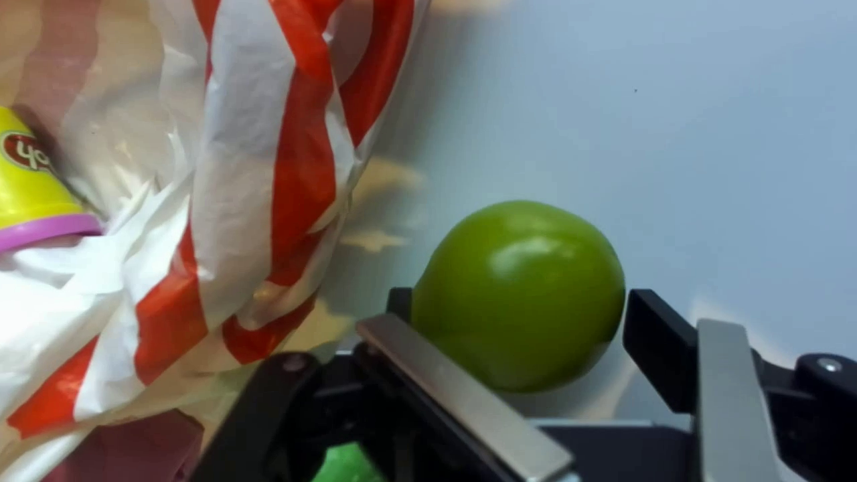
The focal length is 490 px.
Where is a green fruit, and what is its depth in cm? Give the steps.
Location: (519, 290)
Edge pixels: (449, 234), (600, 353)
Span in pixels = sqrt((600 - 449)^2 + (353 - 234)^2) = 192 px
True span: about 6.3 cm
Distance = focal length * true span / span in pixels = 490 * 6.3 / 192 = 16.1 cm
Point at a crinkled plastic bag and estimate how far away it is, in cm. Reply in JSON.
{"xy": [221, 166], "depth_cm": 12.9}
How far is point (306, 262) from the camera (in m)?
0.17
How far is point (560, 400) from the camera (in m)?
0.22
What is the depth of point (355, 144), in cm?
17.1
